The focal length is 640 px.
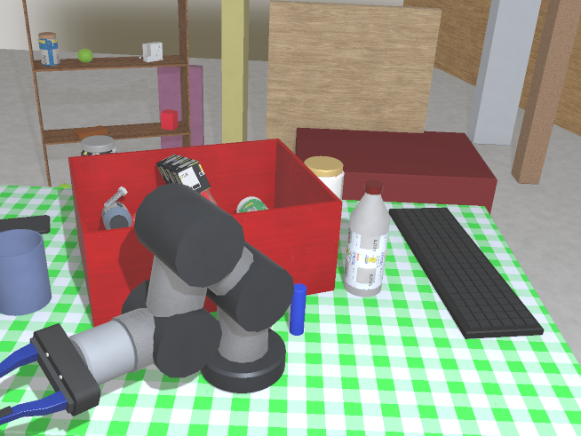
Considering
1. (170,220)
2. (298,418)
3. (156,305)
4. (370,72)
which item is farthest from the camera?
(370,72)

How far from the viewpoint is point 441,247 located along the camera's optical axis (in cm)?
122.6

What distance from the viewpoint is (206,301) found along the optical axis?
102.1 centimetres

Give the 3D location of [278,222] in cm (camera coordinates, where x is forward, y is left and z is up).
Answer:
(100.3, 1.9, -0.7)

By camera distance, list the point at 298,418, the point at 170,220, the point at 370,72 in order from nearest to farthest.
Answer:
the point at 170,220 → the point at 298,418 → the point at 370,72

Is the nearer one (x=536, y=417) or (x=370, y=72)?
(x=536, y=417)

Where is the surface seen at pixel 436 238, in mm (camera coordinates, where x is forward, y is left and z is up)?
(1259, -287, -40)

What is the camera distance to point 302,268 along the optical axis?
1.061 metres

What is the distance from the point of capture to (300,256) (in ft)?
3.439

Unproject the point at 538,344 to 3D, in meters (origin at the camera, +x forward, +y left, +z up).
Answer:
(0.999, -0.387, -0.197)

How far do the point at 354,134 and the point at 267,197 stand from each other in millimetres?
1530

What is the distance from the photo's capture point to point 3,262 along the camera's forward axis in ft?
3.140

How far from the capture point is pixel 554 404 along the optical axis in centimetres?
88.0

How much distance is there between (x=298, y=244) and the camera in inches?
40.81

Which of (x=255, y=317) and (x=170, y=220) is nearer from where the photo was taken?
(x=170, y=220)

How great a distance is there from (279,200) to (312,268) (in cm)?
26.8

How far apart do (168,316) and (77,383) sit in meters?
0.129

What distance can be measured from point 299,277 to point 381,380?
0.236 m

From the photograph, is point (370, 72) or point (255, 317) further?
point (370, 72)

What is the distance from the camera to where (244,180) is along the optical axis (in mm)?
1284

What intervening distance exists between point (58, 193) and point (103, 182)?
0.273 metres

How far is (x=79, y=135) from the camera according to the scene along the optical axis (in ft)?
9.232

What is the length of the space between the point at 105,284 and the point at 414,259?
575 millimetres
